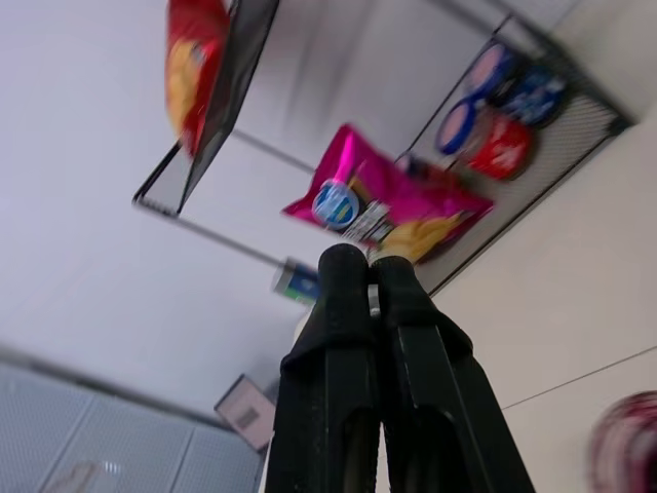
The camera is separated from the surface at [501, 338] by 35 cm.
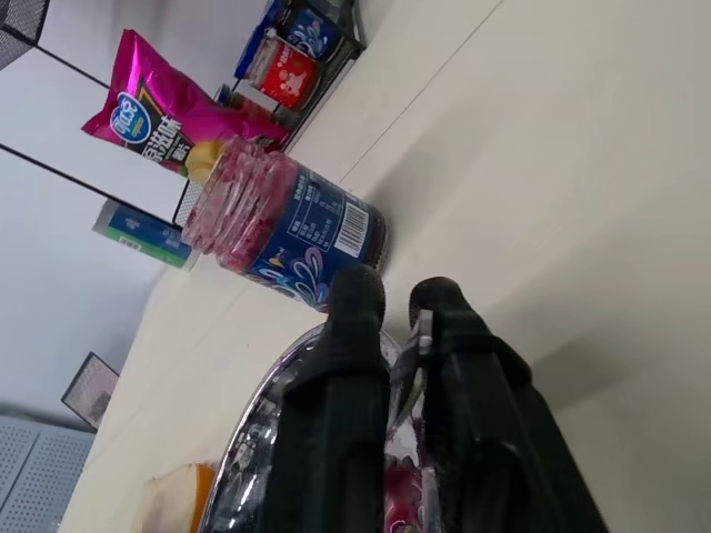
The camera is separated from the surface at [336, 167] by 33 cm.
